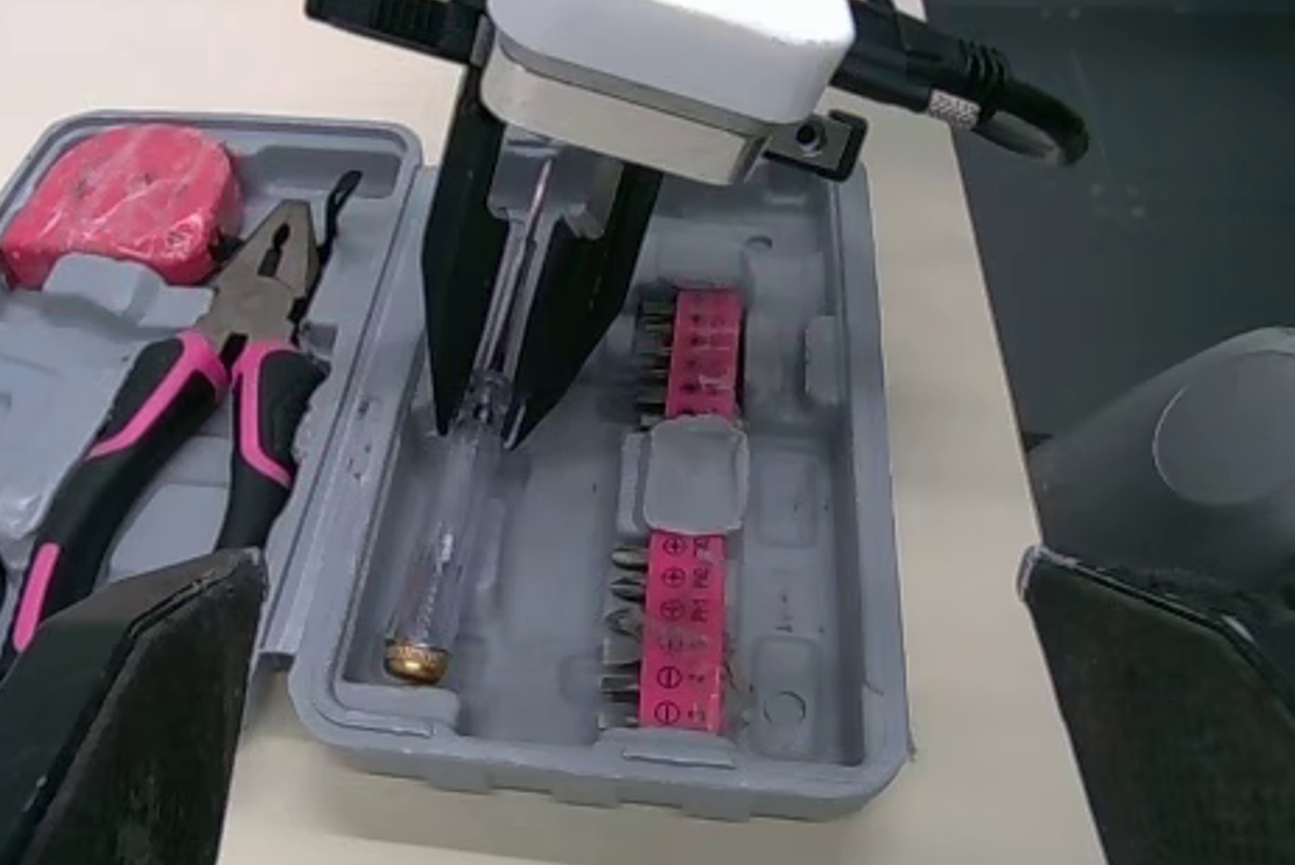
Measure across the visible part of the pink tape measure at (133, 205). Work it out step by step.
Real size ~ 6.4 cm
Edge pixels: (19, 208), (240, 204)
Size in the image = sqrt((240 - 19)**2 + (208 - 204)**2) = 221 px
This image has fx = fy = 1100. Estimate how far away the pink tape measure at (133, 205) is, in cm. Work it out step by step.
Distance from the camera = focal length * real size / size in the image = 1100 * 6.4 / 221 = 31.9 cm
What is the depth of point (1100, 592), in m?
0.088
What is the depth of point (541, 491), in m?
0.260
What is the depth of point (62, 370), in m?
0.294
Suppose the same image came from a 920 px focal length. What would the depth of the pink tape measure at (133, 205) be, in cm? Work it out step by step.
Distance from the camera = focal length * real size / size in the image = 920 * 6.4 / 221 = 26.6 cm
